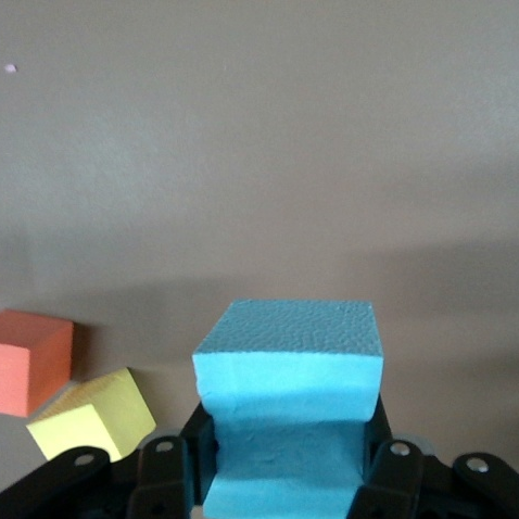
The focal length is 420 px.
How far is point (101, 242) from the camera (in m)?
0.358
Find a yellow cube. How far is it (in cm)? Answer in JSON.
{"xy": [102, 413], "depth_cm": 33.5}
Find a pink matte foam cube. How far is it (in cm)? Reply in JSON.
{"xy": [20, 352], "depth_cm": 31.8}
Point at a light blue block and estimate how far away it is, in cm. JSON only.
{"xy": [288, 369], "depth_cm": 12.8}
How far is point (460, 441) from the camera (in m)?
0.398
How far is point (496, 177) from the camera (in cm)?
34.4
